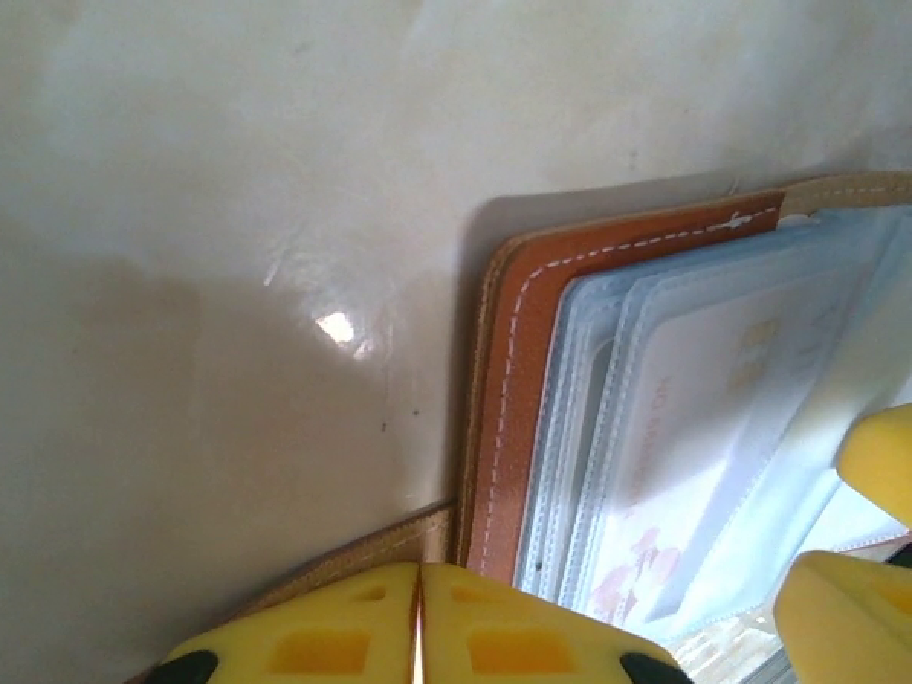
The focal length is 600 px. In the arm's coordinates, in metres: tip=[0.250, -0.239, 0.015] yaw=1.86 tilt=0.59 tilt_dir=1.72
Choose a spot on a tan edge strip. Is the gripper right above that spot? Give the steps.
Tan edge strip: at (316, 573)
Going straight down, the gripper lands at: (410, 581)
Error right in the picture ≈ -0.015 m
Error up in the picture ≈ 0.012 m
Picture right, in the arm's axes = (cos(yaw), sin(yaw)) = (cos(1.86), sin(1.86)) = (-0.285, 0.958)
Picture up, in the arm's axes = (-sin(yaw), cos(yaw)) = (-0.958, -0.285)
Move = error right × picture right + error up × picture up = -0.015 × (-0.285, 0.958) + 0.012 × (-0.958, -0.285) = (-0.007, -0.018) m
Target = tip + move = (0.250, -0.239) + (-0.007, -0.018) = (0.243, -0.257) m
Distance to move = √((-0.007)² + (-0.018)²) = 0.019 m
Lined up (within 0.02 m)? 0.019 < 0.02, so yes
